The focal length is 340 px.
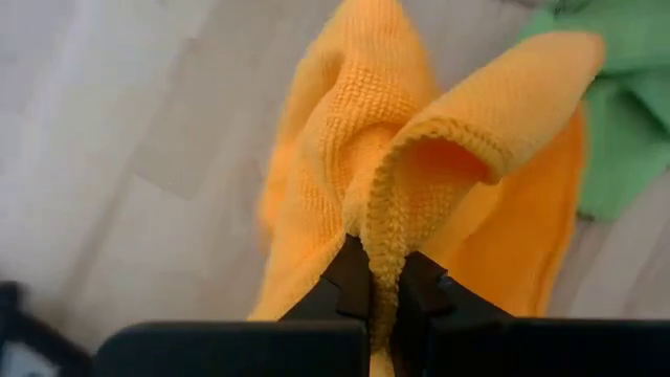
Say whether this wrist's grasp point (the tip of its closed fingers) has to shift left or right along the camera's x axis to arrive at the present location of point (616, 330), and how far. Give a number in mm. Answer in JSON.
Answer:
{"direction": "right", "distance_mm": 19}

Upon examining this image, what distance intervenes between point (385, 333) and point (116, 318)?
22.1cm

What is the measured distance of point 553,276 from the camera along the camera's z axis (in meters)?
0.180

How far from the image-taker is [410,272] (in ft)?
0.244

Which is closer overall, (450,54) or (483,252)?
(483,252)

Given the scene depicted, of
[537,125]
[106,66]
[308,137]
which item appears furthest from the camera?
[106,66]

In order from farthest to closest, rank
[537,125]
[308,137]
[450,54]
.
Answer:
[450,54]
[308,137]
[537,125]

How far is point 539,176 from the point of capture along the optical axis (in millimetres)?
175

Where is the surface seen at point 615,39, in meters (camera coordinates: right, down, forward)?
(0.139, -0.076, 0.168)

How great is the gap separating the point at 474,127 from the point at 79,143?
26.1 cm

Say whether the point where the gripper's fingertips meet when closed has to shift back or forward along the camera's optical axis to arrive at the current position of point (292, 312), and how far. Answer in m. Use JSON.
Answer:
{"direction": "back", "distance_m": 0.050}

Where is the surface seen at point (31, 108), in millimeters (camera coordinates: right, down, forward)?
(-218, -59, 239)

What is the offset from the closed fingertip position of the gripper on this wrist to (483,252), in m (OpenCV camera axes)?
(0.066, 0.013, 0.067)

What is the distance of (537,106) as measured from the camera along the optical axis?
0.098 meters

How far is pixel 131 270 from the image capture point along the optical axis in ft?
0.742

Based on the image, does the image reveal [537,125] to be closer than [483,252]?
Yes

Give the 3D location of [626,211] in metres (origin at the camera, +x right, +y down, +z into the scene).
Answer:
(0.165, 0.011, 0.191)

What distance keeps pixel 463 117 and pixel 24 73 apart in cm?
30.6

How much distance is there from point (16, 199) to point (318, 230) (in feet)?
0.838

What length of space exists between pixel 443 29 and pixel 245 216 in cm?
17.0

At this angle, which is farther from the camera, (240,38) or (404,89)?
(240,38)

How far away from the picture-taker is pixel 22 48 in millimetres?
242

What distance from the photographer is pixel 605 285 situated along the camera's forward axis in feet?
0.633

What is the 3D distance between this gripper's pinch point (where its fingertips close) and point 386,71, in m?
0.059

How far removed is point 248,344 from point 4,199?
308mm

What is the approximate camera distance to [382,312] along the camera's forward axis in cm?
8.3

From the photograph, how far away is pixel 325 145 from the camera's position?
10.9 centimetres
